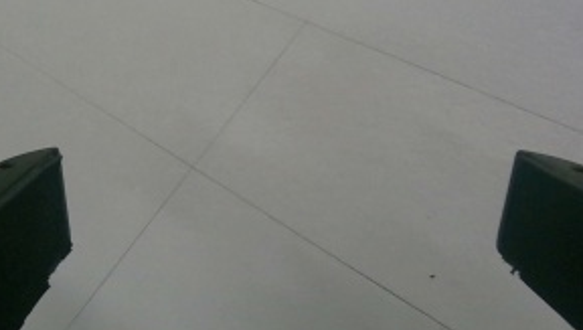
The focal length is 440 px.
Please give distance of the surface at (535, 21) from the surface at (116, 67). (in m) Return JSON.
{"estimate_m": 0.201}
Range to the surface at (351, 167)? (in m) Return JSON.
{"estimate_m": 0.187}
the depth at the surface at (523, 314)? (in m) Return JSON.
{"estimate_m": 0.160}
